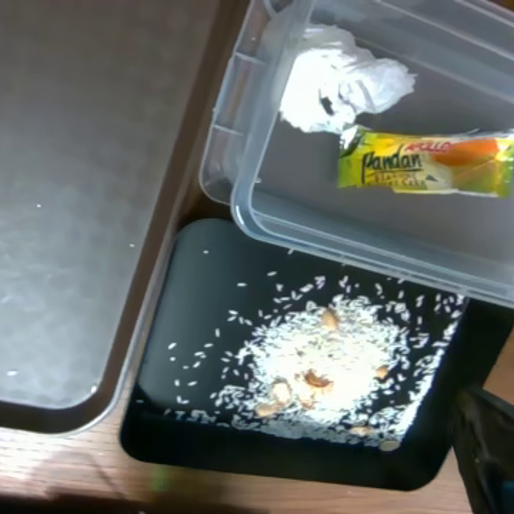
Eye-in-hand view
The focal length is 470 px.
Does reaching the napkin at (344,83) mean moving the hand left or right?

I'm going with right.

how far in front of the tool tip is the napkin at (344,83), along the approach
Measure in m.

Roughly 0.211 meters ahead of the tips.

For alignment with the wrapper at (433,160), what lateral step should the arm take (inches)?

Around 5.7 inches right.

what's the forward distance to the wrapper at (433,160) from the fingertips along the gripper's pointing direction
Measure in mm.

244 millimeters or so.

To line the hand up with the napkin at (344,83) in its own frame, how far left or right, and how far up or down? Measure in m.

The gripper should go 0.071 meters right and 0.051 meters up.

